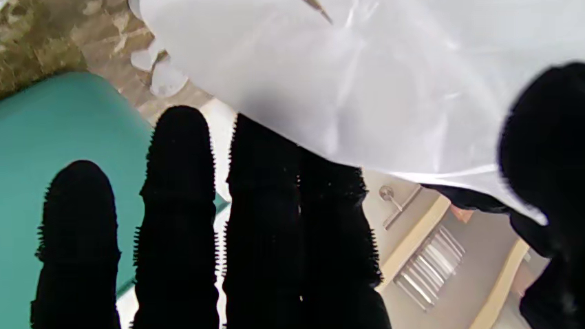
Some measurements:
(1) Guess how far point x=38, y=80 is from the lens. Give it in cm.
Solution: approx. 24.6 cm
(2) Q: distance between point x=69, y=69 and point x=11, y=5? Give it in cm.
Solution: approx. 8.0 cm
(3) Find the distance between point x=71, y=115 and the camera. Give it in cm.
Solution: approx. 24.1 cm
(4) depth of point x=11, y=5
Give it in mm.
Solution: approx. 186 mm
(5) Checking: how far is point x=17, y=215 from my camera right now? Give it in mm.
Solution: approx. 204 mm
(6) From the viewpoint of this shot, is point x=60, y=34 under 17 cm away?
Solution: no
